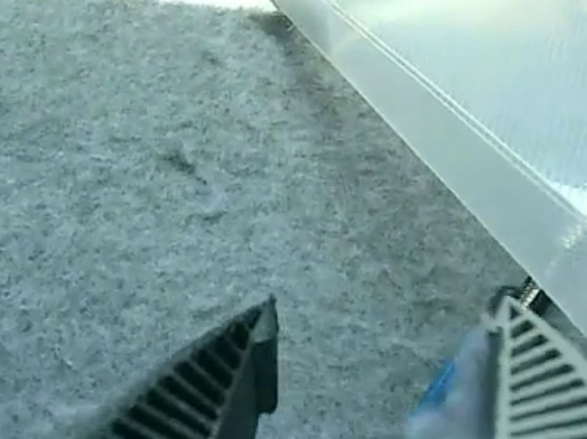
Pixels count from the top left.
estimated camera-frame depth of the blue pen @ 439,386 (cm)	21.4
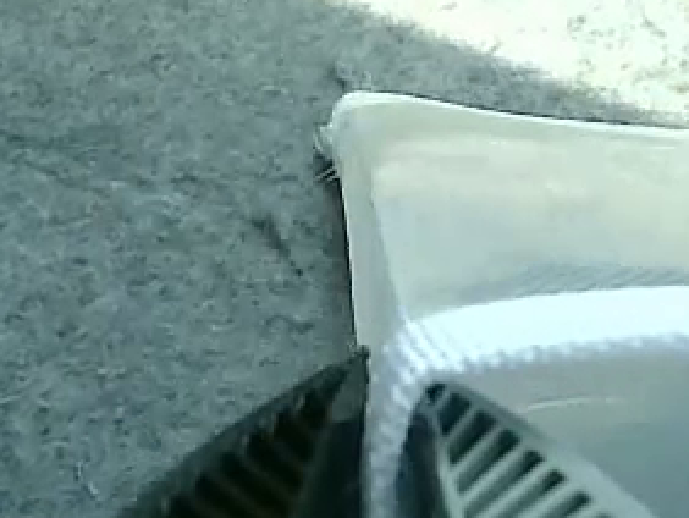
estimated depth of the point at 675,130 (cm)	32.1
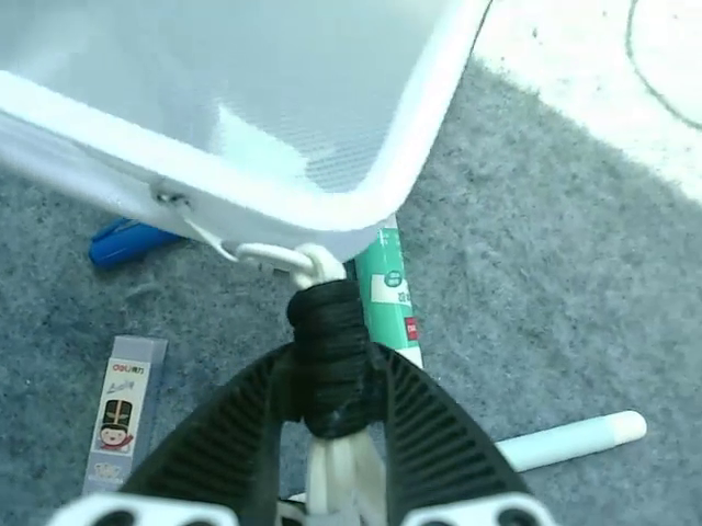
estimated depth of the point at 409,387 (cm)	10.8
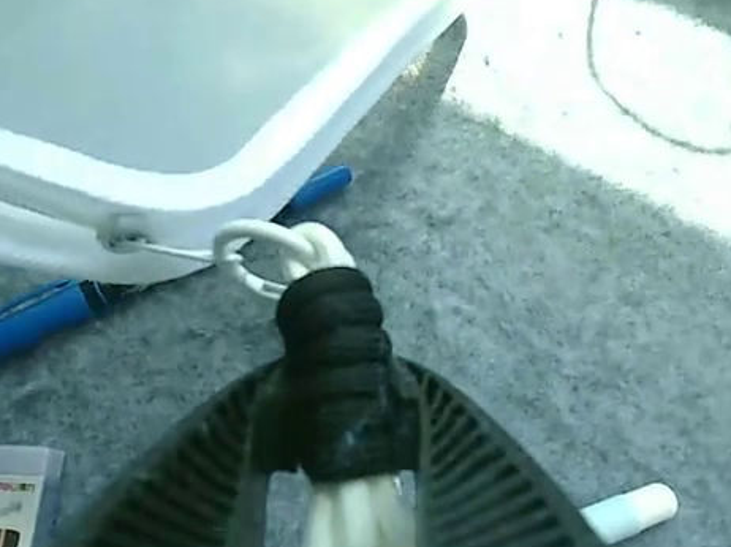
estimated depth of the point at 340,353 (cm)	11.3
